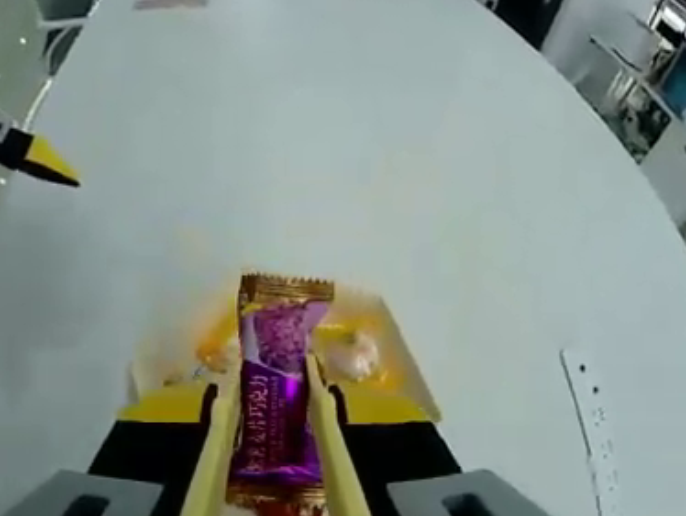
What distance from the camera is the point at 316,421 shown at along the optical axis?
93mm

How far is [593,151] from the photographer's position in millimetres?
679

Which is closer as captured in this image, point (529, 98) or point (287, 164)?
point (287, 164)

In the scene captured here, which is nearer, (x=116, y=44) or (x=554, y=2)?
(x=116, y=44)

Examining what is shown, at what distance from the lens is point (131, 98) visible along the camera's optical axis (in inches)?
16.34

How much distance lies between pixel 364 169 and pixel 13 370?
16.35 inches

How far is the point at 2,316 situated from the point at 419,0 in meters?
1.156

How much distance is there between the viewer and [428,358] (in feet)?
1.103

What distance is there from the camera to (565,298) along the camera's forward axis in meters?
0.426

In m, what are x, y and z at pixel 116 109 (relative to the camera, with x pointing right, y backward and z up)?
(-0.279, -0.398, 0.184)

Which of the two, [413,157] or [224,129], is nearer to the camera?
[224,129]

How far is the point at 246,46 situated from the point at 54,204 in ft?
1.309

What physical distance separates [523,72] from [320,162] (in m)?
0.689

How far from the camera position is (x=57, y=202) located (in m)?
0.309

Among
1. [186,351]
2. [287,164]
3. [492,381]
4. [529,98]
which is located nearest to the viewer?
[186,351]

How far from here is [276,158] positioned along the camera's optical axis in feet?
1.373

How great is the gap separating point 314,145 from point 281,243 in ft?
0.489

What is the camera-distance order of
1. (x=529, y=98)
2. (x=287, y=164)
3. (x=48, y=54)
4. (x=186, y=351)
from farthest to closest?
1. (x=48, y=54)
2. (x=529, y=98)
3. (x=287, y=164)
4. (x=186, y=351)

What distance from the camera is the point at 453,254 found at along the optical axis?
41.2 cm

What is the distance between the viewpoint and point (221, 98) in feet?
1.488

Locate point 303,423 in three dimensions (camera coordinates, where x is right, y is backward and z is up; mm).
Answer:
(-11, -122, -56)

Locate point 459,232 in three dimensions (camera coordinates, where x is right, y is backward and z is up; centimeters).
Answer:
(13.4, -43.2, 2.7)

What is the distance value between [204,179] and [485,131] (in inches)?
17.39
